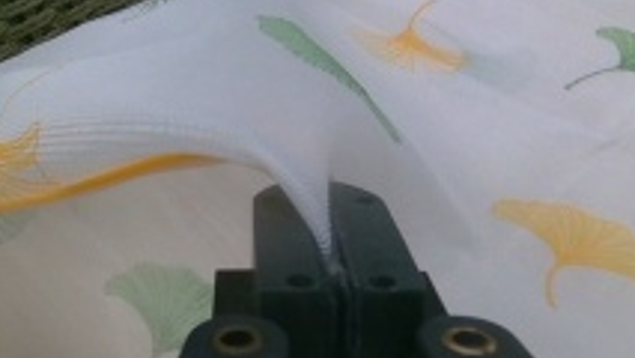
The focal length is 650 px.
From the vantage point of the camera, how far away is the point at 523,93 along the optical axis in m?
0.28

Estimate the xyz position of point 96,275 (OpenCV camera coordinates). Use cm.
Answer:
(-7.6, 3.3, 21.6)

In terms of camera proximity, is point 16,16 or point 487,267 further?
point 16,16

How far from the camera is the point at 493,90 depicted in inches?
11.15

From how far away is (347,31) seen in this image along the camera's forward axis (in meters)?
0.32

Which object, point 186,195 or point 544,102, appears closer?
point 186,195

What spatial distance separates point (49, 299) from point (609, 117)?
22.4 centimetres

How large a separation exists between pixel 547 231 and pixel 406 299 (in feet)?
0.55

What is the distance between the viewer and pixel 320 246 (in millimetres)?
93

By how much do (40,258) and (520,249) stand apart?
167mm

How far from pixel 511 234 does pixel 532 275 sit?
0.059ft

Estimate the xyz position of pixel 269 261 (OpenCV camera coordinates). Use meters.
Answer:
(-0.007, 0.011, 0.087)

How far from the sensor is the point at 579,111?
0.27m

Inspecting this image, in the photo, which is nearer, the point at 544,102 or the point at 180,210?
the point at 180,210

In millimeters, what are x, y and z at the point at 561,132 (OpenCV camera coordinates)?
(95, -18, 265)

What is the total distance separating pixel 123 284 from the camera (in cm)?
21.3

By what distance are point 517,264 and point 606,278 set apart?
28mm

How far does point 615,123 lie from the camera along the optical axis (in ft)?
0.88

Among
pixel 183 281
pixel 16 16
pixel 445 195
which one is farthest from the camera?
pixel 16 16

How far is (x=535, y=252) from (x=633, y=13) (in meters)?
0.15

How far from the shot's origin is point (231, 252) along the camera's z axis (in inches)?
8.80

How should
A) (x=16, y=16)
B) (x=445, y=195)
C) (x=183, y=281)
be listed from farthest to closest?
1. (x=16, y=16)
2. (x=445, y=195)
3. (x=183, y=281)

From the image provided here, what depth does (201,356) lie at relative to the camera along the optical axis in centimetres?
6.7
